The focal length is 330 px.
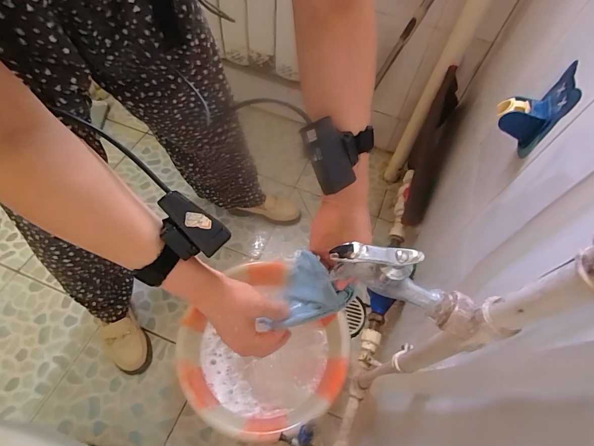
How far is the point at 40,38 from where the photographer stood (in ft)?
1.242

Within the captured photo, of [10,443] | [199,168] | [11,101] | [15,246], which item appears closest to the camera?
[11,101]

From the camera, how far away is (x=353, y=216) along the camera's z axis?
1.193 ft

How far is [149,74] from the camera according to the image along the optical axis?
573mm

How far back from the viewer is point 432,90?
0.869 metres

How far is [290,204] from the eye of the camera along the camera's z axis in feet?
3.461

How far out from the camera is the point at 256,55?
99.6cm

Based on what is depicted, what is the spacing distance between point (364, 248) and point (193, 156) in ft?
2.141

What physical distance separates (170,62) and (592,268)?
23.54 inches

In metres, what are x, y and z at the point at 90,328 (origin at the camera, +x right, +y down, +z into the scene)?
(-0.542, 0.277, 0.861)

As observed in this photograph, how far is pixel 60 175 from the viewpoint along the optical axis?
25.5cm

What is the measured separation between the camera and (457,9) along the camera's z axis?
0.811 m

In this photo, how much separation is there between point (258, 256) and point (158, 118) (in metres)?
0.503

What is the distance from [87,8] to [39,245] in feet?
1.298

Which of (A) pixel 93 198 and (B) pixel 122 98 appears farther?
(B) pixel 122 98

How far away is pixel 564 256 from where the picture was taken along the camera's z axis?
0.991 ft

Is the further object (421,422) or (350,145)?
(421,422)

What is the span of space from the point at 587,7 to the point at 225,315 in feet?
1.913

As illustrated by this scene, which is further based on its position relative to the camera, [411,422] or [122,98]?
[122,98]

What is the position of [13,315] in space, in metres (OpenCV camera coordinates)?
(-0.752, 0.245, 0.870)

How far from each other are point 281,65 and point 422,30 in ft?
1.339

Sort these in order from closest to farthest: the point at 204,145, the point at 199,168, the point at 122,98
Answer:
the point at 122,98, the point at 204,145, the point at 199,168

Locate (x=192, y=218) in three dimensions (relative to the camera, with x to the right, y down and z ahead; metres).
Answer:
(-0.097, -0.004, 0.303)
